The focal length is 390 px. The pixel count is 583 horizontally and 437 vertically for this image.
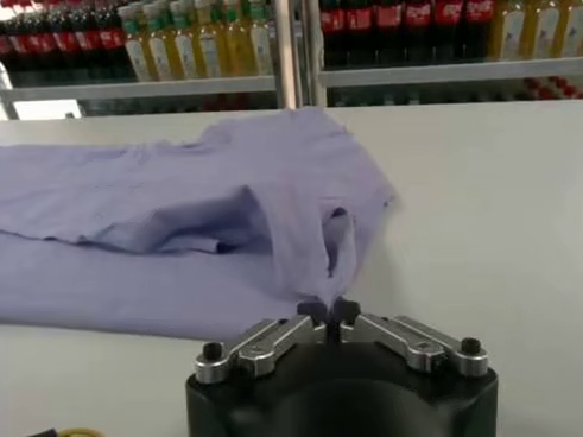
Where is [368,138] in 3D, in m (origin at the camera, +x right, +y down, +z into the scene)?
(0.091, -0.094, 0.459)

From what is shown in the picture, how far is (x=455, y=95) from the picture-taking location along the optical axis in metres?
1.171

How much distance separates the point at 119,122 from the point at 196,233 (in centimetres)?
38.1

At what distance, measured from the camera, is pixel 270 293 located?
0.268 metres

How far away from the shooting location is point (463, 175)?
0.365m

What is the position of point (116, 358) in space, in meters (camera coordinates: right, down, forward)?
(-0.101, 0.081, 0.235)

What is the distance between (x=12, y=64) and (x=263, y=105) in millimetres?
744

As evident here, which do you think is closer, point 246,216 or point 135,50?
point 246,216

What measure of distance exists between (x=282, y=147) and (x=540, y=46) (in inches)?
32.40

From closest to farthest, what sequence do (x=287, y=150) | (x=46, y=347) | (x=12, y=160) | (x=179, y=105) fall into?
(x=46, y=347)
(x=287, y=150)
(x=12, y=160)
(x=179, y=105)

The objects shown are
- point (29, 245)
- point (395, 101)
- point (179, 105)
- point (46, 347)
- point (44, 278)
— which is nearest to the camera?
point (46, 347)

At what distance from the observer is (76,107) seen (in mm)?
1519

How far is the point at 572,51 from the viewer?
2.922ft

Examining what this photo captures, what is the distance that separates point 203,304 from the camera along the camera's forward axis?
26.4 centimetres

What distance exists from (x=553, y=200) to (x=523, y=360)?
0.580 ft

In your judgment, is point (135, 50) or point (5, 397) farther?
point (135, 50)

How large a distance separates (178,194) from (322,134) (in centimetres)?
18.5

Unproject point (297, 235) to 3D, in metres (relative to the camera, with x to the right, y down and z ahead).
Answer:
(0.005, 0.012, 0.269)

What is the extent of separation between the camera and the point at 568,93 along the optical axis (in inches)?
40.23

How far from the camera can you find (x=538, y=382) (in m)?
0.185

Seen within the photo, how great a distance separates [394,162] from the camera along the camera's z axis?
1.320ft

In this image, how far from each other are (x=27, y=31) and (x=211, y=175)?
110.1cm

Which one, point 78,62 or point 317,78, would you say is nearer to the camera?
point 317,78
